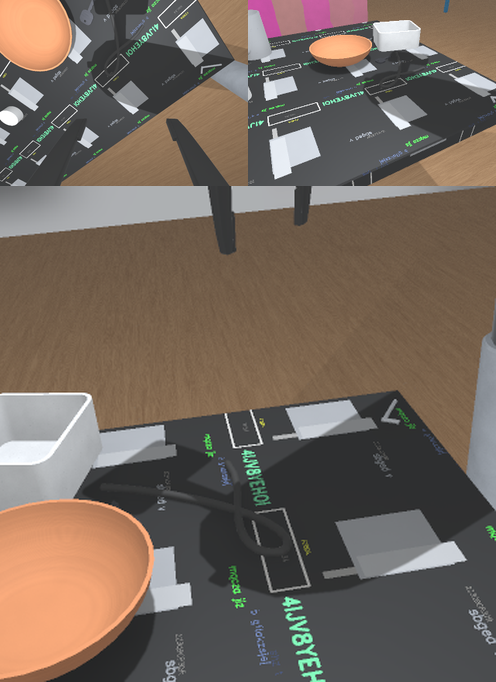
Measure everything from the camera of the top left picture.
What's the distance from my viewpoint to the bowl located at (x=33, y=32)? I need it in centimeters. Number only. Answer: 28.4
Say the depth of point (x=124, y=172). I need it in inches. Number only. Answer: 60.1
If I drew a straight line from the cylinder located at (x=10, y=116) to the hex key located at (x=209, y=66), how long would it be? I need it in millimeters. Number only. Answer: 488
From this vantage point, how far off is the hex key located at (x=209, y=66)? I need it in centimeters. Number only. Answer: 30.4
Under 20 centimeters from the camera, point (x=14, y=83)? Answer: no
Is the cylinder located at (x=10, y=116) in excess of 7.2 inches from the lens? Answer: yes
